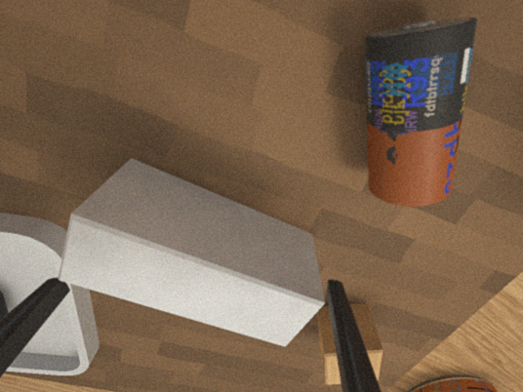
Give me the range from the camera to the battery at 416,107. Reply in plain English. Roughly 3.4 inches from the viewpoint.
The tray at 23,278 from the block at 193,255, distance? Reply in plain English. ~5.4 inches
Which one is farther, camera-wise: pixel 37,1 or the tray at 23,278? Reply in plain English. The more distant is the tray at 23,278.
